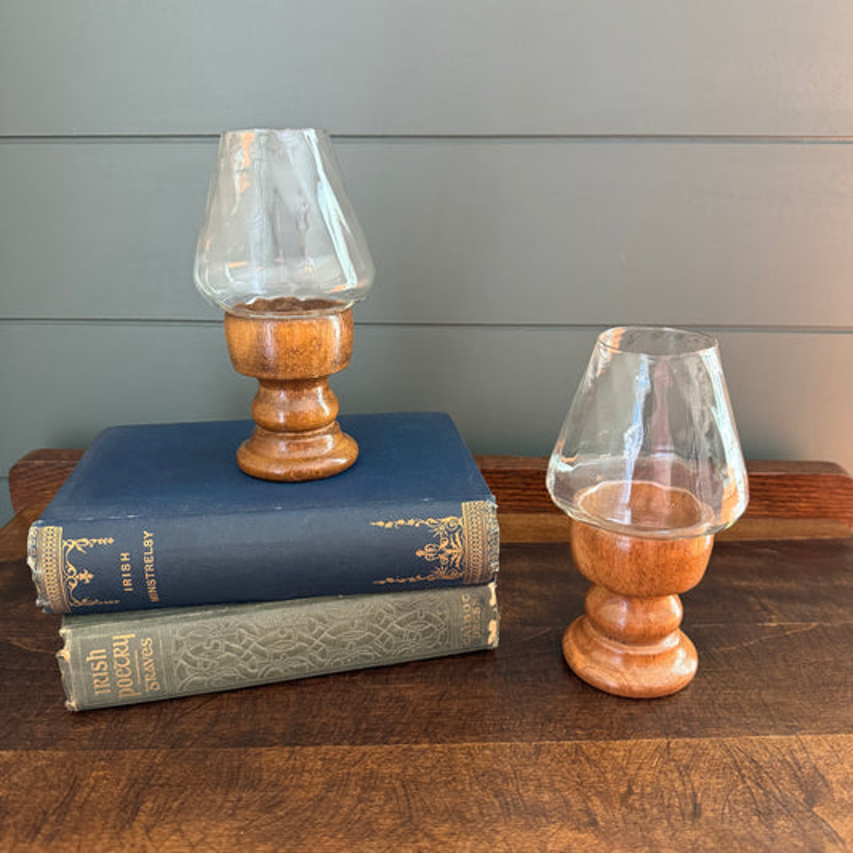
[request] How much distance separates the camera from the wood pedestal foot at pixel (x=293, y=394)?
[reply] Roughly 529 mm.
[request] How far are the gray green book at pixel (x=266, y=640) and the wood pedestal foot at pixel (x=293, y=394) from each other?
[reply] Roughly 106 mm.
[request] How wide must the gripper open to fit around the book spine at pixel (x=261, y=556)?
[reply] Roughly 36 mm.
